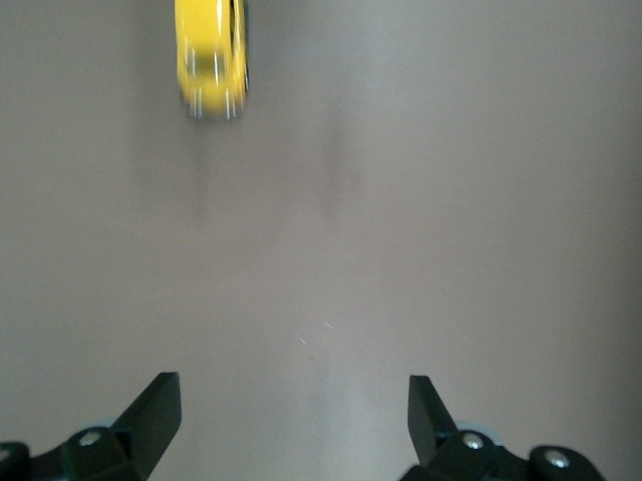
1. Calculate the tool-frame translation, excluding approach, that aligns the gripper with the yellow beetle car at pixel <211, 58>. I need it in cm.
5.8 cm to the left, then 16.4 cm up
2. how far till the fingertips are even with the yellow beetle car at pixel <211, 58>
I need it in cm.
About 9.6 cm
